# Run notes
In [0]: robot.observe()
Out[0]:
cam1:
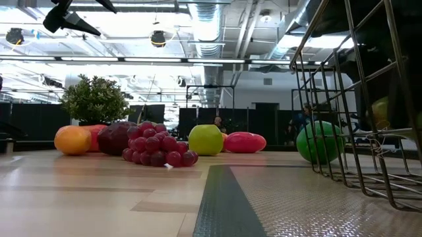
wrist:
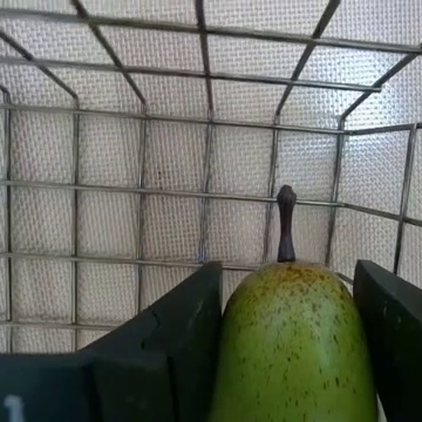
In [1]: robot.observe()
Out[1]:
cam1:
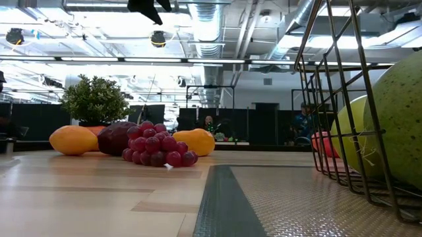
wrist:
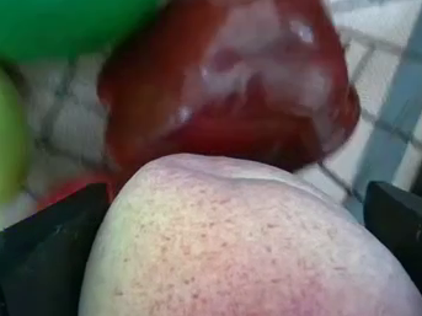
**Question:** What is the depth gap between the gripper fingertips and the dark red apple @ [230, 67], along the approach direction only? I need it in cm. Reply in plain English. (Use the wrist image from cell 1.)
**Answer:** About 1.7cm.

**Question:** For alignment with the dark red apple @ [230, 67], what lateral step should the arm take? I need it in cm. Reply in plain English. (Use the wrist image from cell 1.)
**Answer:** Roughly 0.1cm to the left.

